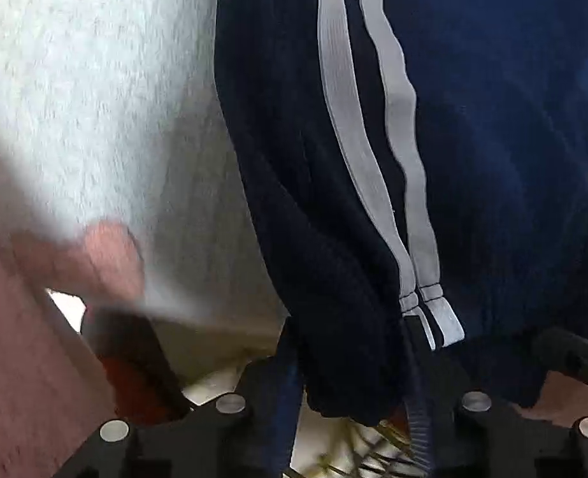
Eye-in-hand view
sensor-to-point at [485, 447] distance (meters):
0.061
sensor-to-point at [428, 363] distance (meters):
0.094
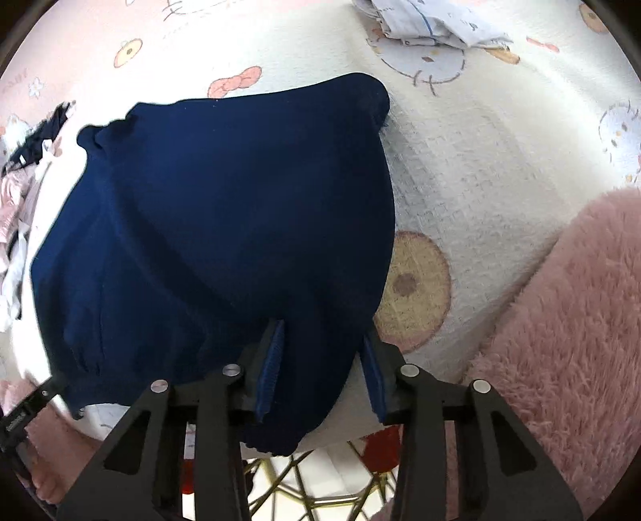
sensor-to-point at [388, 155] distance (meters):
0.122
sensor-to-point at [242, 289] distance (meters):
0.112
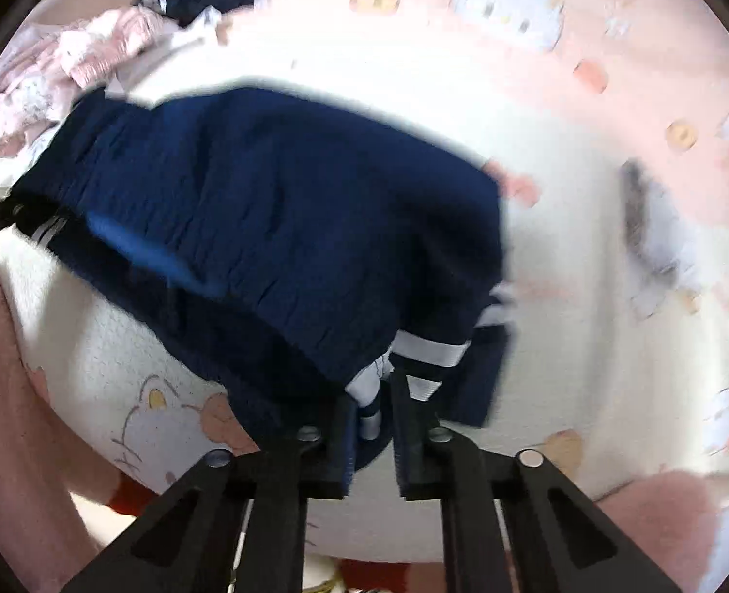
sensor-to-point at [227, 316] distance (meters):
0.116
sensor-to-point at [450, 67] distance (meters):
0.177
